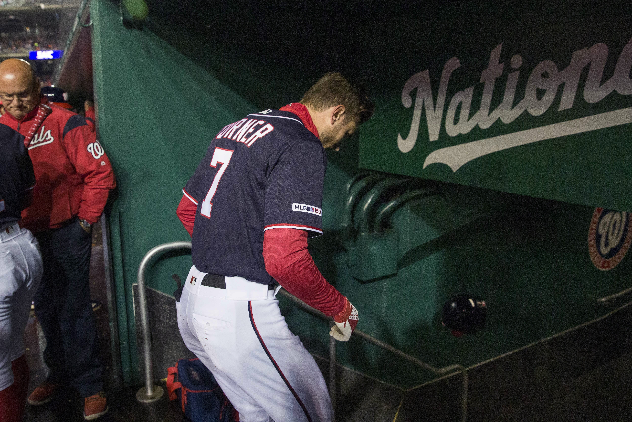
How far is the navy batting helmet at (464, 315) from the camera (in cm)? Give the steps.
Edge pixels: (441, 316), (486, 316)
Physical size: about 30.1 cm
Apparent size = 486 - 441 = 45 px
Focal length: about 450 px
Distance = focal length * physical size / apparent size = 450 * 30.1 / 45 = 301.0 cm
